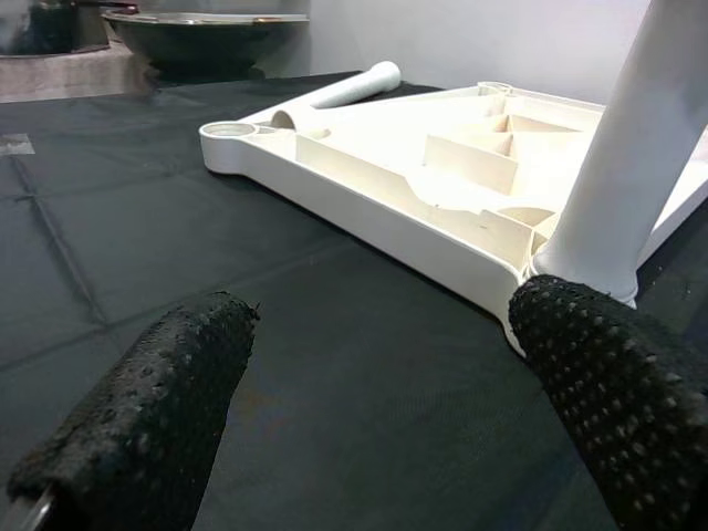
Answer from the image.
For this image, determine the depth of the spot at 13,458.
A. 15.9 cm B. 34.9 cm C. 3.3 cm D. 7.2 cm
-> A
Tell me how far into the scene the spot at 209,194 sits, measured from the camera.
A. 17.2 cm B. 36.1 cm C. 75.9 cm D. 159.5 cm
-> B
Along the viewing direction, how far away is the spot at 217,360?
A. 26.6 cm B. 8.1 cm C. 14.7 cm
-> B
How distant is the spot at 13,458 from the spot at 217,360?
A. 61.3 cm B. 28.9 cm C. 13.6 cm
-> C
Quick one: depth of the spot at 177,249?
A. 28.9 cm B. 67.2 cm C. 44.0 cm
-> A
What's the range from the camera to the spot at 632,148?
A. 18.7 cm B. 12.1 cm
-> A
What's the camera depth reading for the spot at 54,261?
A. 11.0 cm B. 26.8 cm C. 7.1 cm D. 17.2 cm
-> B
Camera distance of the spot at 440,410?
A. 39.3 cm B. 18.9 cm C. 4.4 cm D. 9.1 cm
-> B
